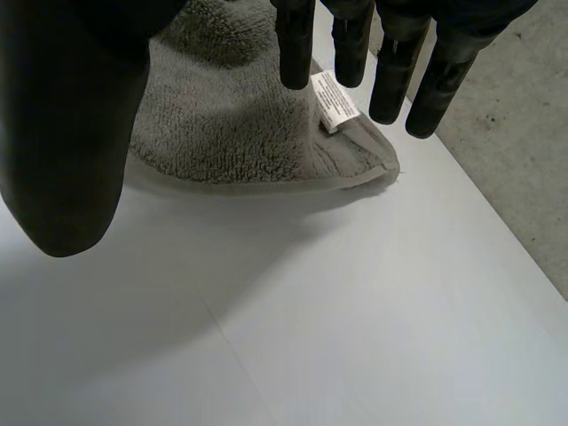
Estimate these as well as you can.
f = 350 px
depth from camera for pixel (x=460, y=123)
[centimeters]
56.3
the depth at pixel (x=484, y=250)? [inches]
17.0
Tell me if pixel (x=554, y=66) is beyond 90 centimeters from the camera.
No
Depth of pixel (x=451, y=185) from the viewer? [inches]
19.3
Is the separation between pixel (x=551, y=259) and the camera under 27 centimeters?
No
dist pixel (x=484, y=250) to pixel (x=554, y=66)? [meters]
0.281
